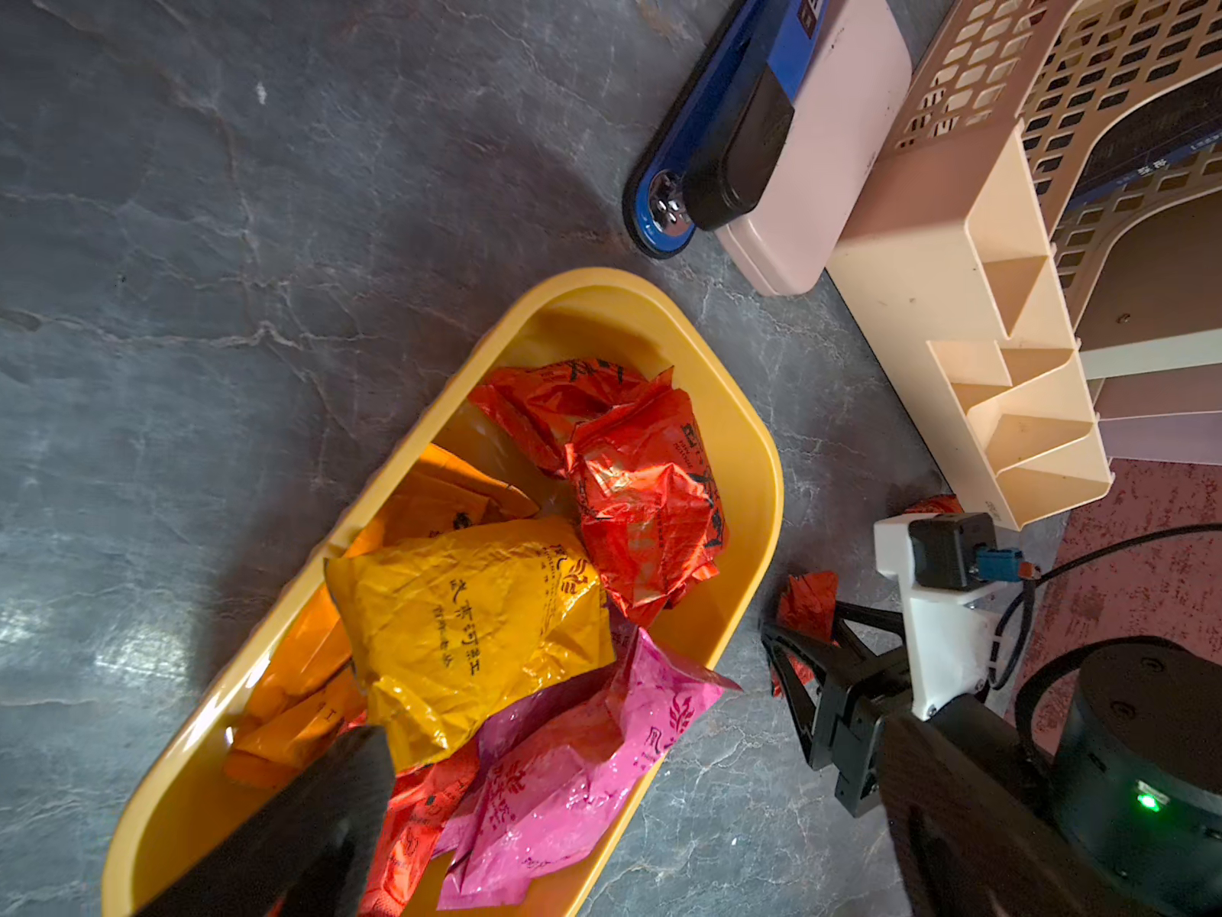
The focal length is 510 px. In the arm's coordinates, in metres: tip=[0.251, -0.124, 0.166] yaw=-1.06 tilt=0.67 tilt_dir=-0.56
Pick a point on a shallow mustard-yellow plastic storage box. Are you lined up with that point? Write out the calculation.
Shallow mustard-yellow plastic storage box: pixel (592, 313)
Where the gripper would land if lowered vertically: (492, 592)
Gap right in the picture ≈ 0.059 m
Gap up in the picture ≈ 0.084 m
Picture right, in the arm's axes = (cos(yaw), sin(yaw)) = (cos(-1.06), sin(-1.06)) = (0.489, -0.872)
Picture up, in the arm's axes = (-sin(yaw), cos(yaw)) = (0.872, 0.489)
Move = gap right · picture right + gap up · picture up = 0.059 · (0.489, -0.872) + 0.084 · (0.872, 0.489) = (0.102, -0.010) m
Target = tip + move = (0.251, -0.124) + (0.102, -0.010) = (0.353, -0.134) m
Length of the move = √(0.102² + (-0.010)²) = 0.102 m
Lined up (within 0.02 m)? 0.102 ≥ 0.02, so no
